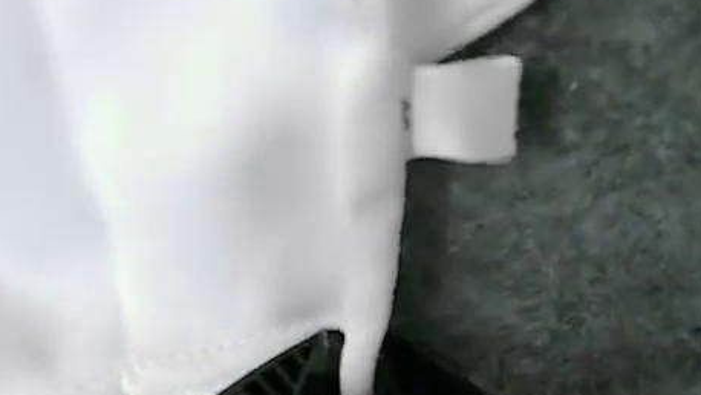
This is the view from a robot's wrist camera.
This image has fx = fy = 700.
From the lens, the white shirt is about eleven centimetres away.
